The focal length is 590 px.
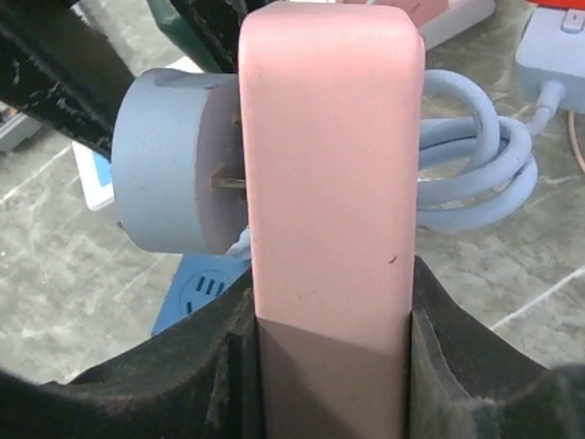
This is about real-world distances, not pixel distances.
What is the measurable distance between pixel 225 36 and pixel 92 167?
321mm

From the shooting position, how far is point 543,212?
0.323 metres

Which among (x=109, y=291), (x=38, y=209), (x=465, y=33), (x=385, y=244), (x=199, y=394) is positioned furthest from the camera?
(x=38, y=209)

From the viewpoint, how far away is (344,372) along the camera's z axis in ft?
0.346

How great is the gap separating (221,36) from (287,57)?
0.043m

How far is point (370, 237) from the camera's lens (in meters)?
0.094

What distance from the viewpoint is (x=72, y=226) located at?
0.451 meters

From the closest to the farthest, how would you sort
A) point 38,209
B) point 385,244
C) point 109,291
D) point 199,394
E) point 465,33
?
point 199,394, point 385,244, point 465,33, point 109,291, point 38,209

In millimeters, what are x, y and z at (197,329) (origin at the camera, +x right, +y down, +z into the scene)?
(-15, 17, 98)

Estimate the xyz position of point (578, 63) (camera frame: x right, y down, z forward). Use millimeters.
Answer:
(123, -67, 238)

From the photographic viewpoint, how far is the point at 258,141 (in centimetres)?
9.0

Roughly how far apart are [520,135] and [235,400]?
143 mm

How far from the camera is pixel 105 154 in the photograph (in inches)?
5.26

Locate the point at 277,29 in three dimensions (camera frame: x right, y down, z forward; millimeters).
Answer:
(-2, -27, 85)

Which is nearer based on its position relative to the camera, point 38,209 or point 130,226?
point 130,226

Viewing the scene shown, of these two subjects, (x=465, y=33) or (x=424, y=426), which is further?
(x=465, y=33)

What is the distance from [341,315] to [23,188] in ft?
1.440

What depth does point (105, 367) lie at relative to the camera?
0.273ft

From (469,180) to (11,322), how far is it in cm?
36.9

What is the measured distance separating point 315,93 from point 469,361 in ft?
0.144

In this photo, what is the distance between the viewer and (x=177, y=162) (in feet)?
0.336

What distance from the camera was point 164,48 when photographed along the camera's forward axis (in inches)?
18.77

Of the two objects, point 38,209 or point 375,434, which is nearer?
point 375,434
